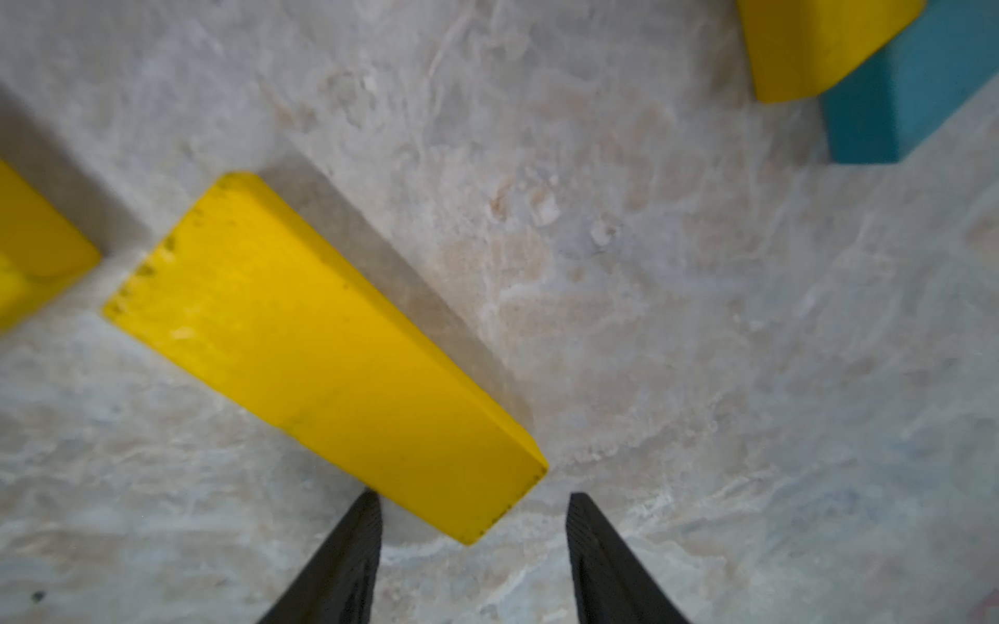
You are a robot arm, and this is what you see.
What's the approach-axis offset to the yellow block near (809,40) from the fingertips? 2.6 cm or so.
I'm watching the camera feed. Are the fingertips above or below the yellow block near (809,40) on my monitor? The fingertips appear below the yellow block near (809,40) in the photo.
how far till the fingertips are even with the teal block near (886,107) 3.4 cm.
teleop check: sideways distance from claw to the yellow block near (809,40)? That's 6.8 cm to the right.
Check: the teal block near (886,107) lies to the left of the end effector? No.
